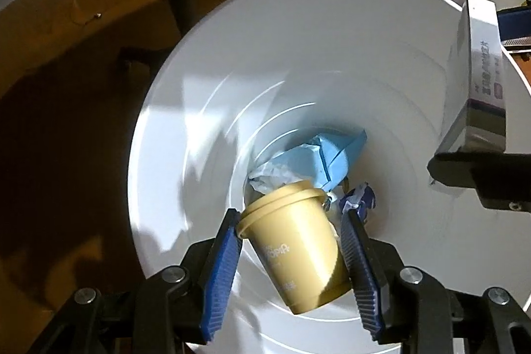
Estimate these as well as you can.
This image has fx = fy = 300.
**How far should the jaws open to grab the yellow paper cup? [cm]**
Probably around 2.6 cm.

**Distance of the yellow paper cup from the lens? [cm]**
That's 9.3 cm.

